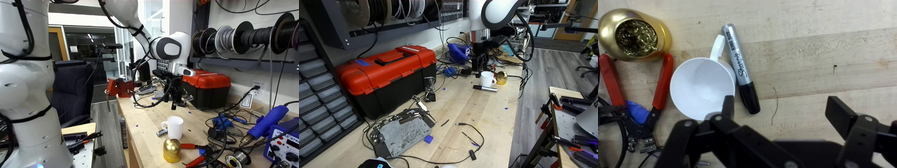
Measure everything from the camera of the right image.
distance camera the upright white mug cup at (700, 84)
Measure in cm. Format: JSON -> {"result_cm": 26.4}
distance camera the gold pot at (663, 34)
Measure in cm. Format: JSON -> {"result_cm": 23.8}
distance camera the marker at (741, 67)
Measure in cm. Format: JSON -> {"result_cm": 24.9}
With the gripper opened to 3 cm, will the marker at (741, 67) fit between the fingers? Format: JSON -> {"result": true}
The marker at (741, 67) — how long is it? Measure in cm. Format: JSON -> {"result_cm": 13.8}
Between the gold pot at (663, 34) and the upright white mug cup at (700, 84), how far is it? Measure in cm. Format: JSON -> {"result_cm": 8.6}
